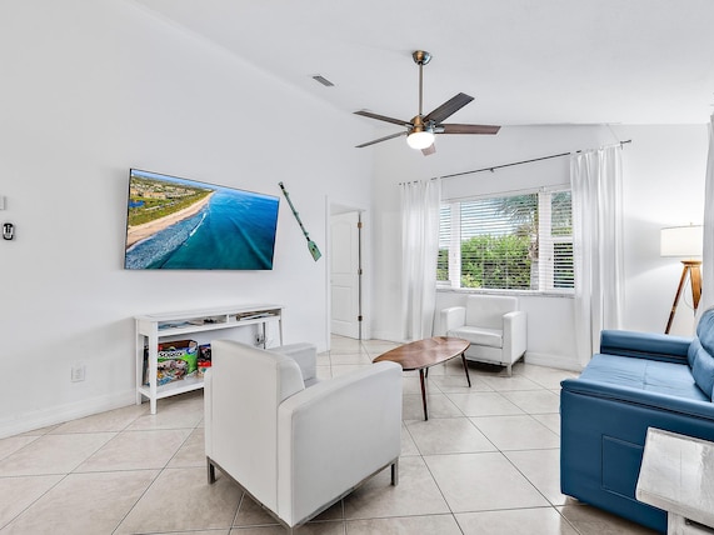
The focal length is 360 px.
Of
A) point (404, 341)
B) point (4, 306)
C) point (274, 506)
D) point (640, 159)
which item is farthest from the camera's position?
point (404, 341)

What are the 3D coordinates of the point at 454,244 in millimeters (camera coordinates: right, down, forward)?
(1343, -321, 5016)

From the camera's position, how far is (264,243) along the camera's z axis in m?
3.96

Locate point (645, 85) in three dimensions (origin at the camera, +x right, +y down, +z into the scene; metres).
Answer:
(2.24, -1.41, 2.84)

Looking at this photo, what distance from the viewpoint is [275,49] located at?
3.38m

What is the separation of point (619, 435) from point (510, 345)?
2211mm

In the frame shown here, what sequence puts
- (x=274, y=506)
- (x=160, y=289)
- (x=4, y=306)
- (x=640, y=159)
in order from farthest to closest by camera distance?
(x=640, y=159), (x=160, y=289), (x=4, y=306), (x=274, y=506)

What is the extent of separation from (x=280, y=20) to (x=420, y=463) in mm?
3375

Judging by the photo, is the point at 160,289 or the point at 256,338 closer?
the point at 160,289

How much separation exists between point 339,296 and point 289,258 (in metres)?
1.76

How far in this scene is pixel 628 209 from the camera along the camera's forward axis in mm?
3764

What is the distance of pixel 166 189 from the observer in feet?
10.1

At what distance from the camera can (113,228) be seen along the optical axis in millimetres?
2871

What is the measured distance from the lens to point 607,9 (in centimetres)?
206

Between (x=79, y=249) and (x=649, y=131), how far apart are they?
5.29 meters

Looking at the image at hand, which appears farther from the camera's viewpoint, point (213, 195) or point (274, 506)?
point (213, 195)

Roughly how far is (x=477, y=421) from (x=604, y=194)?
2767 mm

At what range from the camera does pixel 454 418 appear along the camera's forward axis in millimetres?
2815

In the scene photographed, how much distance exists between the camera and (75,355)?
270 cm

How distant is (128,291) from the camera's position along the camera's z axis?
9.71 feet

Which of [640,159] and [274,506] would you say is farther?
[640,159]

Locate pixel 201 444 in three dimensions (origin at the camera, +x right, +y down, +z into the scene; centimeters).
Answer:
(-102, 116, 235)

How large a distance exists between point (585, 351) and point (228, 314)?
371cm
